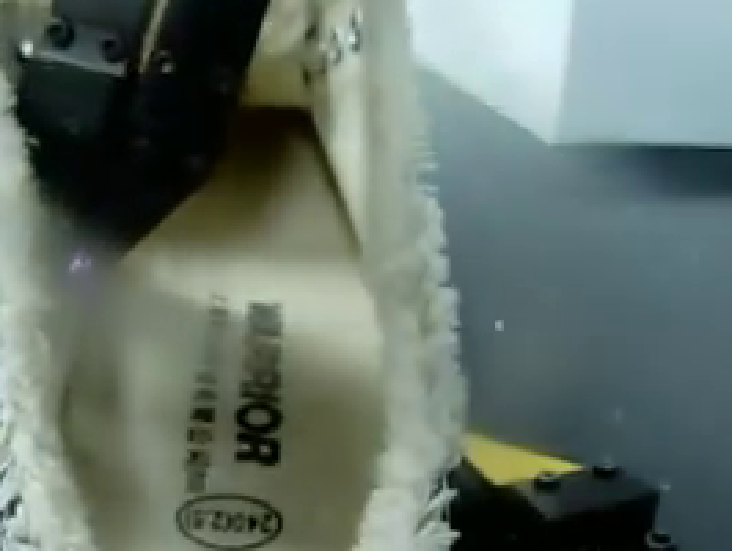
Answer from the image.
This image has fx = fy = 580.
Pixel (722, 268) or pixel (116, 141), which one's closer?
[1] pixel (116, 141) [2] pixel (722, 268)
1
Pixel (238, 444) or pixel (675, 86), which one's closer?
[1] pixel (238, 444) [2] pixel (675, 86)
1
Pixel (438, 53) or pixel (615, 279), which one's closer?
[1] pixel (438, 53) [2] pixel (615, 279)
2
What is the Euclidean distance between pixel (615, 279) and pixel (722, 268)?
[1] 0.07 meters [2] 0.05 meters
1
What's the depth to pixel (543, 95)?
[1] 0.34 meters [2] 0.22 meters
1
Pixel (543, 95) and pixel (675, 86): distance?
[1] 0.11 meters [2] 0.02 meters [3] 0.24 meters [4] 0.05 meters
1
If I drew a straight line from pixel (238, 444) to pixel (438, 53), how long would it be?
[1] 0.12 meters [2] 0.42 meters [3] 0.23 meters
2
